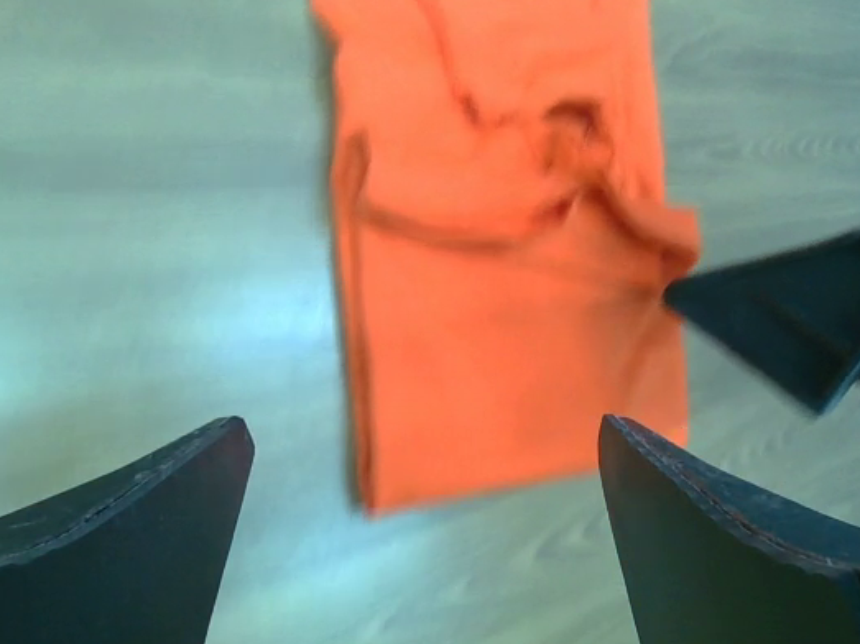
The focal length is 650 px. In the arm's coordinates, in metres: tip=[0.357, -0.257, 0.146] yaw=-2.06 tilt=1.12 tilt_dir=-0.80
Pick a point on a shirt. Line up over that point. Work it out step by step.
Shirt: at (494, 235)
Going straight down, the gripper lands at: (258, 439)
Error right in the image ≈ 0.106 m
Error up in the image ≈ 0.098 m
Image right, in the arm's axes = (cos(yaw), sin(yaw)) = (cos(-2.06), sin(-2.06)) = (-0.470, -0.883)
Image up, in the arm's axes = (-sin(yaw), cos(yaw)) = (0.883, -0.470)
Move = error right * image right + error up * image up = 0.106 * (-0.470, -0.883) + 0.098 * (0.883, -0.470) = (0.037, -0.140) m
New position = tip + move = (0.357, -0.257) + (0.037, -0.140) = (0.394, -0.397) m
Distance to move = sqrt(0.037^2 + (-0.140)^2) = 0.145 m
Already lined up (within 0.02 m)? 0.145 >= 0.02, so no
